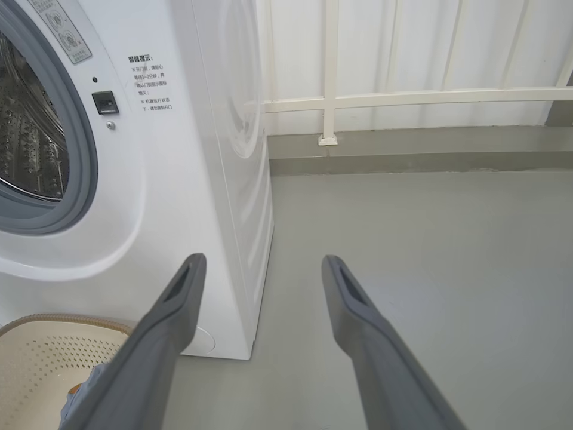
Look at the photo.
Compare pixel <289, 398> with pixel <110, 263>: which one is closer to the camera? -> pixel <110, 263>
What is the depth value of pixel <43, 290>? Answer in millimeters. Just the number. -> 435
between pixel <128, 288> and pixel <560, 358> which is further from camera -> pixel <560, 358>
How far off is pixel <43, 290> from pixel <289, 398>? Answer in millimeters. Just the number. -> 440
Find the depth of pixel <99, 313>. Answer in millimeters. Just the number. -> 458
